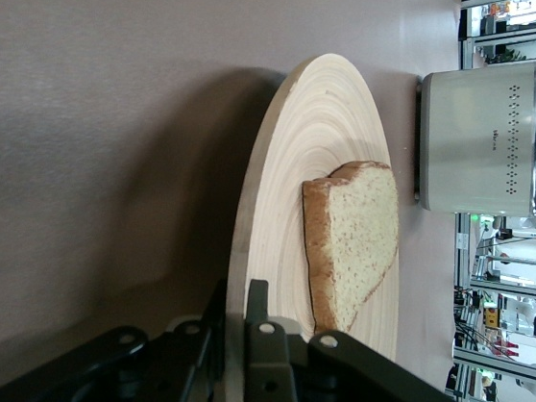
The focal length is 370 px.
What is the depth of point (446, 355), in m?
1.117
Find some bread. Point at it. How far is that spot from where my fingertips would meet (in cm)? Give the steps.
Where the fingertips would meet: pixel (240, 316), depth ≈ 16.4 cm
Bread: pixel (351, 218), depth ≈ 26.2 cm
Ahead = object depth − fingertip depth = 26.2 − 16.4 = 9.8 cm
Right of the fingertips ≈ 7.2 cm
Down from the fingertips ≈ -3.2 cm
Distance = √(ahead² + right² + down²) = √(9.8² + 7.2² + (-3.2)²) = 12.6 cm
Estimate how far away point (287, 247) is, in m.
0.221
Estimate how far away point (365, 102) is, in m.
0.293
